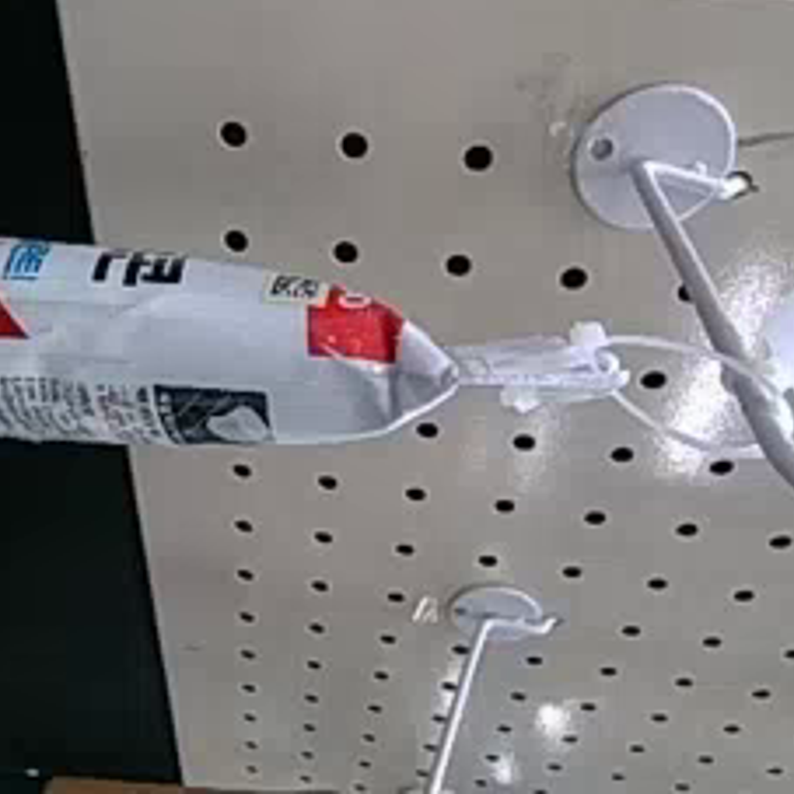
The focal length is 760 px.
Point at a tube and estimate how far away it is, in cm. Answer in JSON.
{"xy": [159, 348], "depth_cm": 9.5}
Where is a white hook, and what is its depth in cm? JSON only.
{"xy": [708, 313], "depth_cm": 12.4}
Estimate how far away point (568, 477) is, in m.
0.235
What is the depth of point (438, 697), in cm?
32.8
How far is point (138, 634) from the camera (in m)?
0.365
